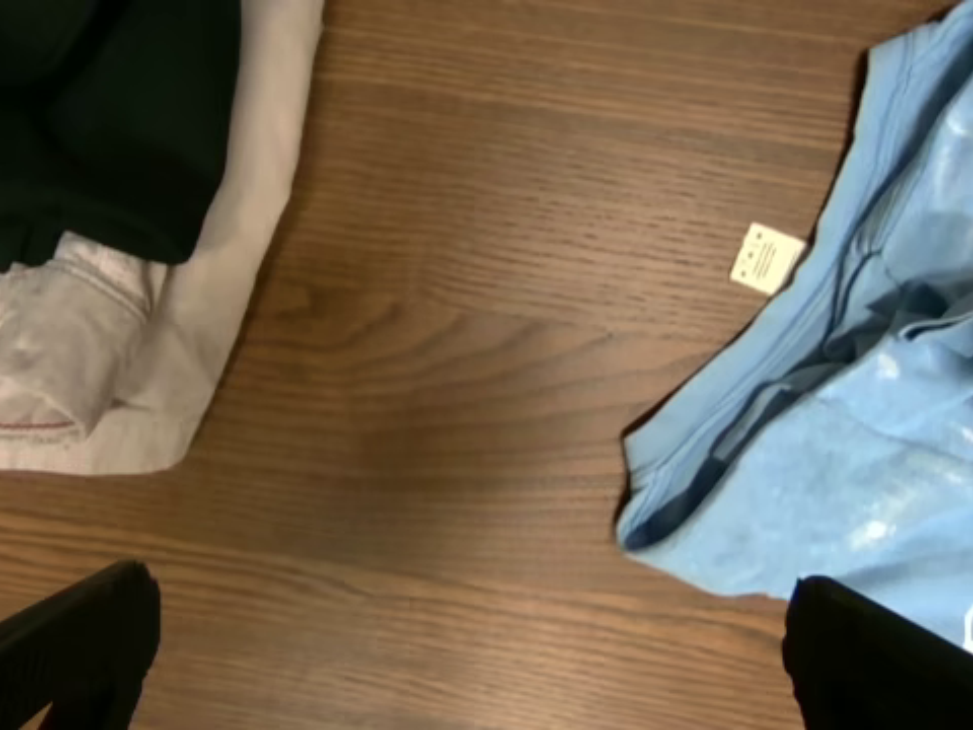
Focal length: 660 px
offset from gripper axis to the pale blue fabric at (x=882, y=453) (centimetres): right: 16.8, down: 7.8
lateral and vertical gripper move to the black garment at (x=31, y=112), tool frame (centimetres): left: 11.3, up: 5.7
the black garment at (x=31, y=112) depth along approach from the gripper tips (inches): 4.2
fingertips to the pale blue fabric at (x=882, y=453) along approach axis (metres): 0.156
